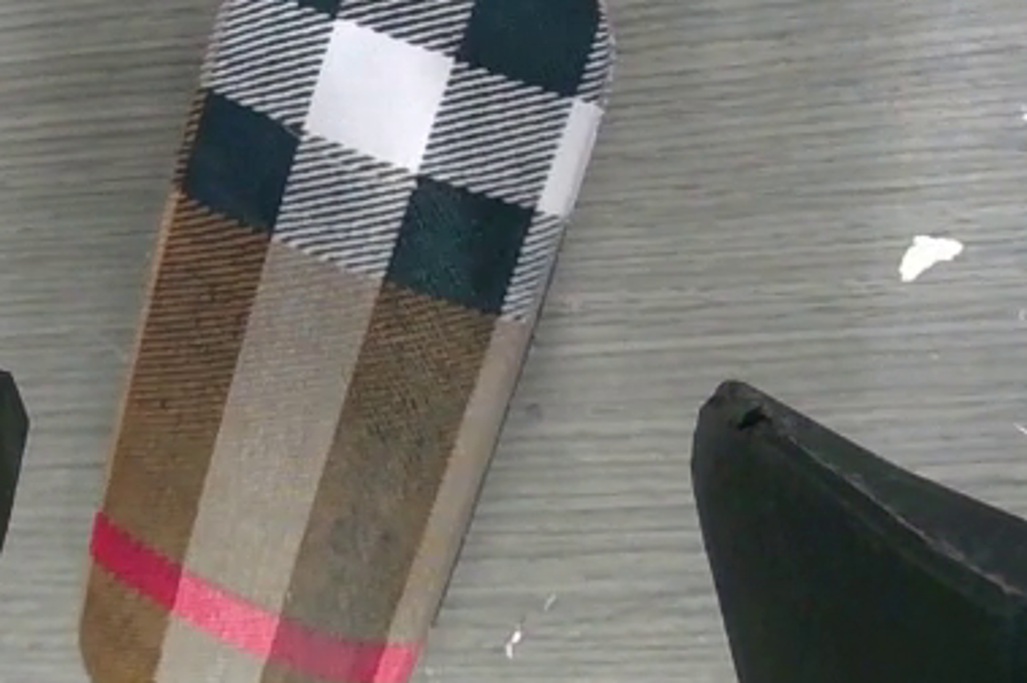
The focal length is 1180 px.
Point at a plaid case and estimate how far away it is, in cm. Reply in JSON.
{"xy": [413, 50], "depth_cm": 16.5}
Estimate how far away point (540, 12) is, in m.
0.164
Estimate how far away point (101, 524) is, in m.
0.200
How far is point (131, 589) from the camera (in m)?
0.199
